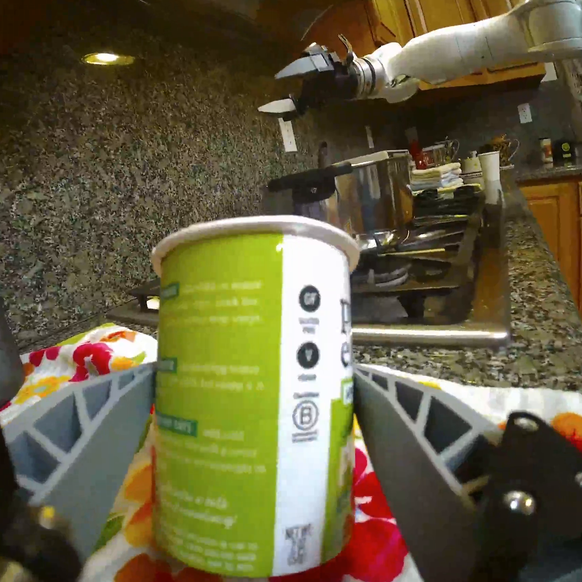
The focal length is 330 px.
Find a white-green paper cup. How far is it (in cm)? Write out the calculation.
Position in the image: (252, 417)
Edge pixels: (255, 217), (256, 577)
Size in the image = √((256 − 255)² + (577 − 217)²) = 360 px
Physical size ≈ 9.7 cm
Distance = focal length × physical size / size in the image = 330 × 9.7 / 360 = 8.9 cm
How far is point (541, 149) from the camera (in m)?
1.59
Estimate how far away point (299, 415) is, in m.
0.09
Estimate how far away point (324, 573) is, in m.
0.10
